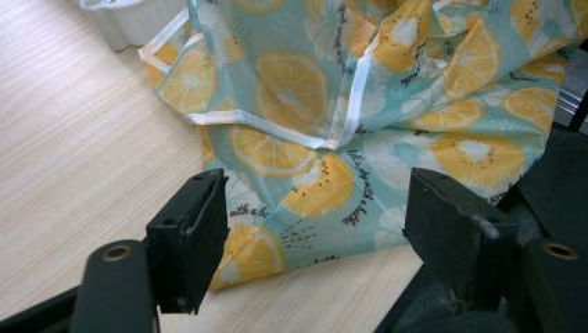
In the depth comparison of the spot at x=129, y=156 and the spot at x=397, y=305, the closer one is the spot at x=397, y=305.
In the depth comparison of the spot at x=529, y=261 and the lemon-print cloth bag @ x=359, y=104, the closer one is the spot at x=529, y=261.
In the depth comparison of the spot at x=93, y=262 and the spot at x=229, y=168, the closer one is the spot at x=93, y=262.
